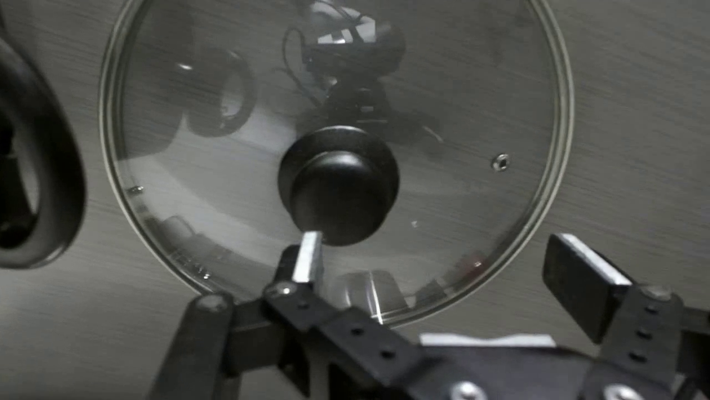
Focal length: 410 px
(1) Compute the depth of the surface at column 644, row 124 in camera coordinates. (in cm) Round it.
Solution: The surface at column 644, row 124 sits about 22 cm away.
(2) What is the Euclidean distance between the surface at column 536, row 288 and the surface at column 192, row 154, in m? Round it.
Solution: 0.24 m or so.
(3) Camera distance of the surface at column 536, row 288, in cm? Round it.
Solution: About 28 cm.
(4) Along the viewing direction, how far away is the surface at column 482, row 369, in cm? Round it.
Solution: The depth is 9 cm.
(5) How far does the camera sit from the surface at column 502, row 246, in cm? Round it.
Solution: Depth: 26 cm.
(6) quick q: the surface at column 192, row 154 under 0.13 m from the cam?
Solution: No.
